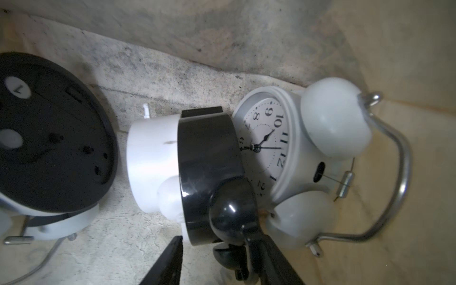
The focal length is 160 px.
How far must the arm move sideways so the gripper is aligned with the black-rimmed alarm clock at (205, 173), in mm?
left by 11 millimetres
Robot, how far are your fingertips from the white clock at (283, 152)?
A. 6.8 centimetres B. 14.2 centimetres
A
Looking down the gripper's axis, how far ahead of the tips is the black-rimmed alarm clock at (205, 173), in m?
0.022 metres
